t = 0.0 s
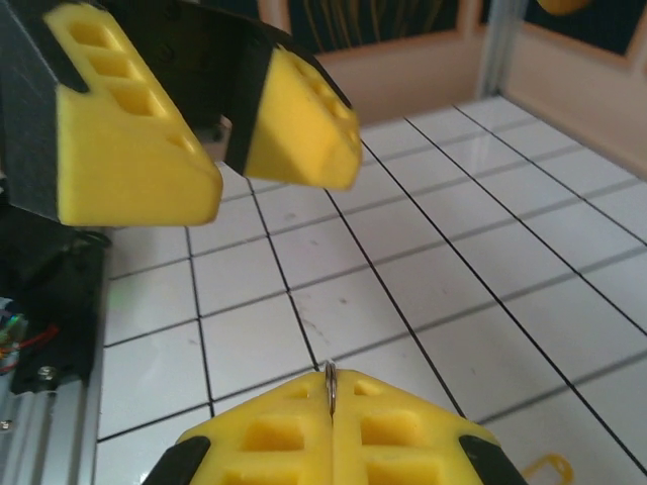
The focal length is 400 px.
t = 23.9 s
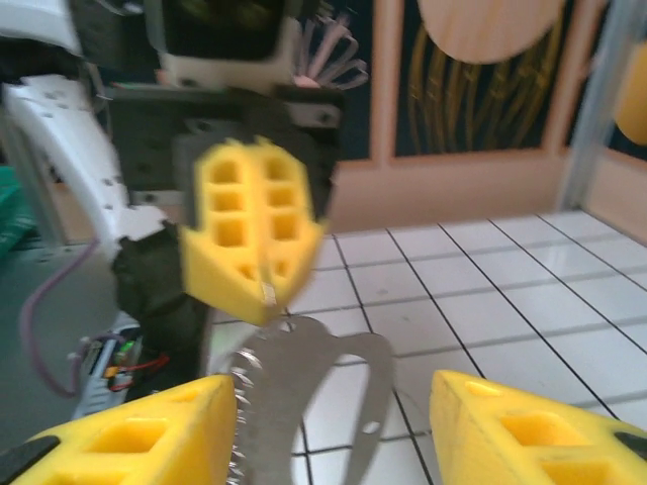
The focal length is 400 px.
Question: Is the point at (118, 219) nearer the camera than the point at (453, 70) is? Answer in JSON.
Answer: {"value": true}

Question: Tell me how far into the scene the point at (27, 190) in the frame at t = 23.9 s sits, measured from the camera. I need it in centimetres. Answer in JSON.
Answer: {"value_cm": 64.9}

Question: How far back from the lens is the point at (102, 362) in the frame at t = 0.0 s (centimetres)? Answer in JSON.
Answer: {"value_cm": 39.6}

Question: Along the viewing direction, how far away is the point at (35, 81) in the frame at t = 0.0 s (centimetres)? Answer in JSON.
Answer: {"value_cm": 8.8}

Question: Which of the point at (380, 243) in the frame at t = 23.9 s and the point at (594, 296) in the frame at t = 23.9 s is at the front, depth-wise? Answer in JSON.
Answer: {"value": "point at (594, 296) in the frame at t = 23.9 s"}

